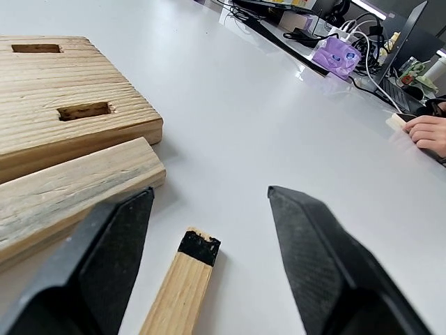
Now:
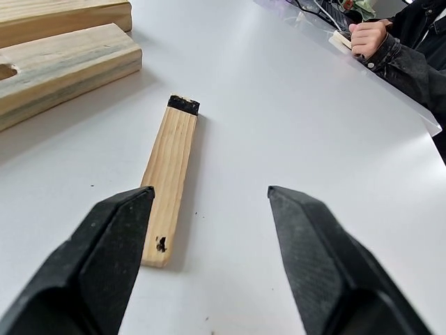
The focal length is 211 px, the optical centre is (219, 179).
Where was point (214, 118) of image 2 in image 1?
[238, 255]
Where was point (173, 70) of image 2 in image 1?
[200, 181]
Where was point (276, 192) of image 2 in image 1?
on the gripper
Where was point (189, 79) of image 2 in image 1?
[217, 192]
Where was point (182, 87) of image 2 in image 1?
[207, 206]
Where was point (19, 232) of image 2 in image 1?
out of view
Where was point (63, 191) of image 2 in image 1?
out of view
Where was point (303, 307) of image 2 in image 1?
on the gripper
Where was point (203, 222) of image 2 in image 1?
out of view
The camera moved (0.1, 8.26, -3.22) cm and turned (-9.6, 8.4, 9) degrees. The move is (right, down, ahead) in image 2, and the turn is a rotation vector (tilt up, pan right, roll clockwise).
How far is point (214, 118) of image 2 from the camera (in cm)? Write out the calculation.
Same point in image 1: (238, 255)
Lens distortion: small
Corrected for the turn = (238, 255) rotated by (9.6, -8.4, -9) degrees = (215, 215)
Disparity in y = 215 − 118 = 97 px
Pixels from centre = 215 − 179 = 36 px
Depth = (focal length × move down − pixels from centre × move ahead) / disparity = (211 × 8.26 − 36 × (-3.22)) / 97 = (1742.86 − (-115.92)) / 97 = 1858.78 / 97 = 19.2 cm
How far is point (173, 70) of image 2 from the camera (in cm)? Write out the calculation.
Same point in image 1: (200, 181)
Lens distortion: small
Corrected for the turn = (200, 181) rotated by (9.6, -8.4, -9) degrees = (166, 151)
Disparity in y = 151 − 70 = 81 px
Pixels from centre = 151 − 179 = -28 px
Depth = (focal length × move down − pixels from centre × move ahead) / disparity = (211 × 8.26 − (-28) × (-3.22)) / 81 = (1742.86 − 90.16) / 81 = 1652.7 / 81 = 20.4 cm
